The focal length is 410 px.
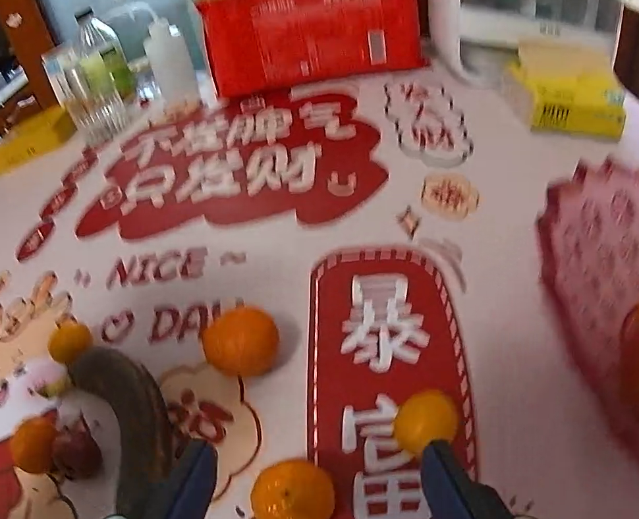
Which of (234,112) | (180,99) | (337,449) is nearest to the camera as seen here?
(337,449)

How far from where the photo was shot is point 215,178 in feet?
1.286

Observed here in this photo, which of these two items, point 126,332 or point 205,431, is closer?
point 205,431

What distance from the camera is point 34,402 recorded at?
241 millimetres

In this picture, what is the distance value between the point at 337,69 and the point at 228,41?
148 mm

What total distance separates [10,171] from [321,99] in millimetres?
559

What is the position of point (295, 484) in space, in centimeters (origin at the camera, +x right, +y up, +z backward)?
(-1.1, -10.0, -16.0)

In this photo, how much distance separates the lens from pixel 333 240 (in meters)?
0.308

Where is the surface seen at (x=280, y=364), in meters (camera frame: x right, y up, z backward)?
(-0.024, -0.064, -0.241)

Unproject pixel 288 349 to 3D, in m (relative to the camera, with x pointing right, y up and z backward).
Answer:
(-0.019, -0.056, -0.247)

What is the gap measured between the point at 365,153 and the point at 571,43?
12.77 inches

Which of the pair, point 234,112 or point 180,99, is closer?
point 234,112

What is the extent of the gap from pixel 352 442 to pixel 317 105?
1.316 feet

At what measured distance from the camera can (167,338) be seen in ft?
0.870

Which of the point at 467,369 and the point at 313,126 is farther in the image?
the point at 313,126

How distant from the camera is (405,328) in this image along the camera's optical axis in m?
0.248

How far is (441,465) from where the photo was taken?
0.296ft

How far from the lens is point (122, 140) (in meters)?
0.508

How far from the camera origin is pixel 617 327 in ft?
0.728

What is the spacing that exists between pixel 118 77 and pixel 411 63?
453 millimetres

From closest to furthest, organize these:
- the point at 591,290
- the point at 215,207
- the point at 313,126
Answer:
the point at 591,290 < the point at 215,207 < the point at 313,126

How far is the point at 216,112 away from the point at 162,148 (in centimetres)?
9.0

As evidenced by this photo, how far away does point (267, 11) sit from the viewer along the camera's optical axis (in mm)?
433
